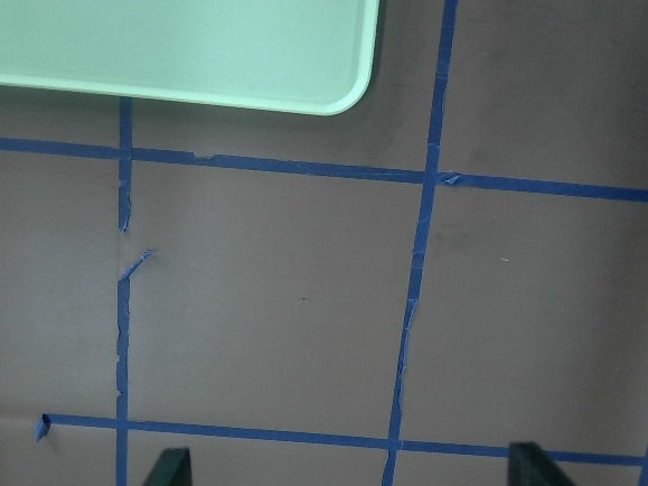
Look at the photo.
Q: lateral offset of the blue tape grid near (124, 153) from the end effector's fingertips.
To line the gripper up with the blue tape grid near (124, 153), it needs to move 15.9 centimetres left.

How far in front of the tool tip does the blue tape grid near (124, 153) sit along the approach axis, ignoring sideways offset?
For the fingertips to be even with the blue tape grid near (124, 153), the arm must advance 26.4 centimetres.

